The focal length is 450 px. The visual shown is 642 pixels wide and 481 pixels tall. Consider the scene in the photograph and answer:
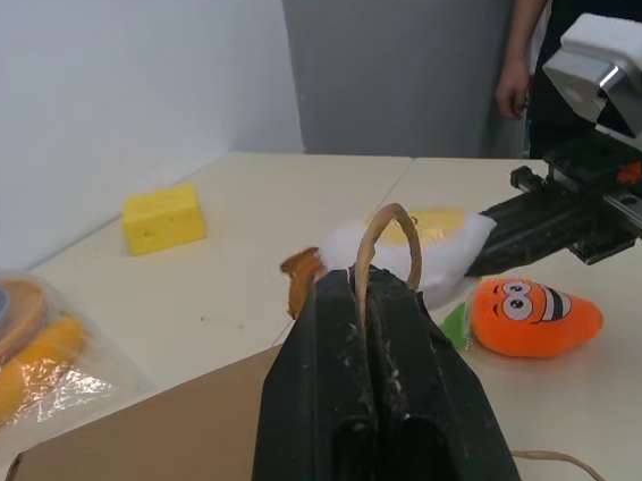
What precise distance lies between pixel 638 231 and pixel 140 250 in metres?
0.540

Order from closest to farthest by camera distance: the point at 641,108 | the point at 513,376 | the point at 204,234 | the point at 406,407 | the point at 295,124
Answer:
the point at 406,407 → the point at 641,108 → the point at 513,376 → the point at 204,234 → the point at 295,124

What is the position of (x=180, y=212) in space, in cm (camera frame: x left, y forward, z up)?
(17.9, 57.2, 3.6)

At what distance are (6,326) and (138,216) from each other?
22.7 cm

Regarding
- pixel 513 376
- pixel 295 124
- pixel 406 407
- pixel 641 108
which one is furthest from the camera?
pixel 295 124

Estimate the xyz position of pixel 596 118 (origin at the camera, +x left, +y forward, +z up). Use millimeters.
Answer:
(-111, 180, 49)

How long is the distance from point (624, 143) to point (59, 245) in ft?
2.298

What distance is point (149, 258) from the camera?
0.564 meters

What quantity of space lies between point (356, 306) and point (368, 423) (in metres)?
0.022

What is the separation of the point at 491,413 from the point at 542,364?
12.53 inches

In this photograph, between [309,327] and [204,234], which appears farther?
[204,234]

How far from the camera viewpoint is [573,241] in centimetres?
20.3

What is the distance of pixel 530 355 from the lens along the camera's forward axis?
1.098 ft

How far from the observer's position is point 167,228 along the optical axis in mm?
574

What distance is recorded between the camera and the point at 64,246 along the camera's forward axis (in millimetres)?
657

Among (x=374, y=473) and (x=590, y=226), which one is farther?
(x=590, y=226)

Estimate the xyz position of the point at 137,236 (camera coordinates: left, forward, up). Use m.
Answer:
(0.233, 0.568, 0.005)

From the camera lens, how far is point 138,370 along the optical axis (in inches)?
15.07

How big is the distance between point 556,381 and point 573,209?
17.4 cm

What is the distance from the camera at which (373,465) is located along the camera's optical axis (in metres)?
0.060

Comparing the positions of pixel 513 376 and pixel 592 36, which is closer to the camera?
pixel 592 36

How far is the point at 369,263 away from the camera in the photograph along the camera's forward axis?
0.087 m

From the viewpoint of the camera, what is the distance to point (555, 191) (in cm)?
21.3
